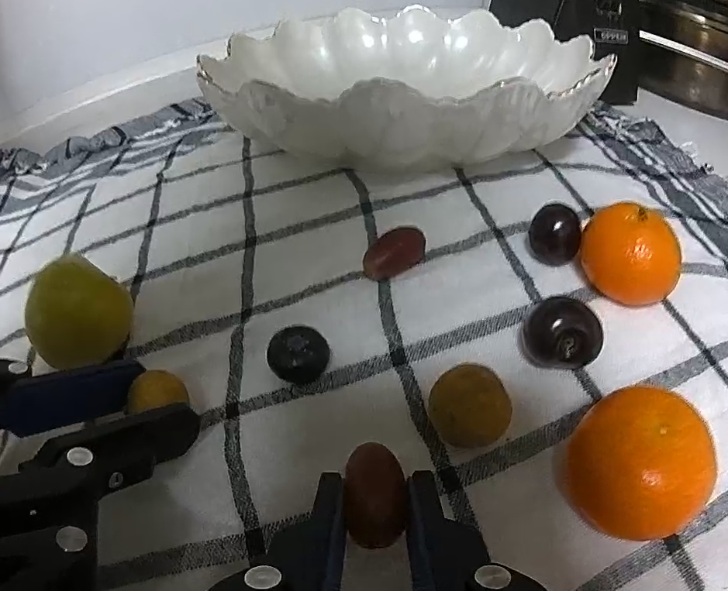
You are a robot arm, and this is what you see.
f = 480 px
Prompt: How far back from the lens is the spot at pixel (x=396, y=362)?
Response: 17.0cm

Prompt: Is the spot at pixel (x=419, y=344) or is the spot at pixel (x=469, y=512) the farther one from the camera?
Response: the spot at pixel (x=419, y=344)

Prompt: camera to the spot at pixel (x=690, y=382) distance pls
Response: 15.0cm

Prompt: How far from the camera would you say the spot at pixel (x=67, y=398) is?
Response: 12.7cm

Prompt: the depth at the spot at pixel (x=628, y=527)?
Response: 10.0cm

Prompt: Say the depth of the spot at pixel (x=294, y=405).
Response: 16.0cm

